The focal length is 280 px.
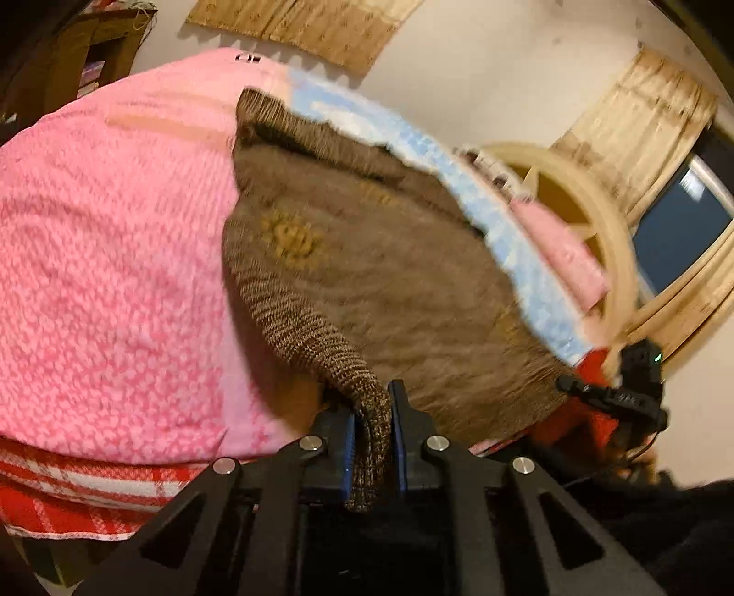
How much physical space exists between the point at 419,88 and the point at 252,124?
2428mm

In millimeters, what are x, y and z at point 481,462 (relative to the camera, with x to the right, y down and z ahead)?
(31, 40, 66)

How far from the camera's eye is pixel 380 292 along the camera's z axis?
209 mm

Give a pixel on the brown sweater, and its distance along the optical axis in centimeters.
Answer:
(376, 274), 21.7 centimeters

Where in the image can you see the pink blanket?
[114, 256]

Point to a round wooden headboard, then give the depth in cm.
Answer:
(592, 201), 116.6 cm

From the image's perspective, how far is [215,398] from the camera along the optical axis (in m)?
0.108

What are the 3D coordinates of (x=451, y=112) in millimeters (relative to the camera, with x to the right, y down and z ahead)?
(757, -1903, 2044)

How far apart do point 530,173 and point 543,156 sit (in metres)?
0.177

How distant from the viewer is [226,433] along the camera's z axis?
0.102 m

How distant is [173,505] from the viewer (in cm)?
4.4

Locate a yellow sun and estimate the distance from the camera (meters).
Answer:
[291, 239], 0.182 meters

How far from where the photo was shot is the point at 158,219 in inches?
4.87

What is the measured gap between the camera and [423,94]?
73.36 inches

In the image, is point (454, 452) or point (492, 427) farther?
point (492, 427)

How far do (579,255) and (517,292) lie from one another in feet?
2.731

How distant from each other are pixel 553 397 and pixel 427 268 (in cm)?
20.5

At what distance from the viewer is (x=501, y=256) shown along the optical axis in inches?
18.95

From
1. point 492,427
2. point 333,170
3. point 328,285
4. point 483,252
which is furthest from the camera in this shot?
point 483,252

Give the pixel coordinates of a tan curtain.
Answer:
(302, 27)

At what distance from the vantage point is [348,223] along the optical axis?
23.4 cm

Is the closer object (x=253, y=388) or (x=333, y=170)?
(x=253, y=388)
